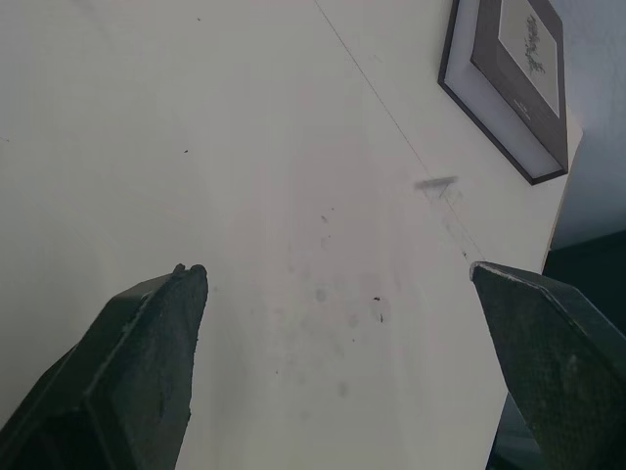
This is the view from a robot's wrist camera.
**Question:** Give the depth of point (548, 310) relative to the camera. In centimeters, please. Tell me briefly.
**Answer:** The z-distance from the camera to point (548, 310) is 7.0 centimeters.

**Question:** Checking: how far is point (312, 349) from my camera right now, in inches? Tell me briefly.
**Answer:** The camera sees point (312, 349) at a depth of 6.6 inches.

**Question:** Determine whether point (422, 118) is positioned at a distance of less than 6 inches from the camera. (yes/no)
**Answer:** No

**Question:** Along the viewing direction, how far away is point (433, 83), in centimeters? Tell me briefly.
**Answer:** In this image, the depth of point (433, 83) is roughly 30.4 centimeters.

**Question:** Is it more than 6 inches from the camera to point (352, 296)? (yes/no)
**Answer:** Yes

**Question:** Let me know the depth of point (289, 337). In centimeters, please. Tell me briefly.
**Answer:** In this image, the depth of point (289, 337) is roughly 16.2 centimeters.

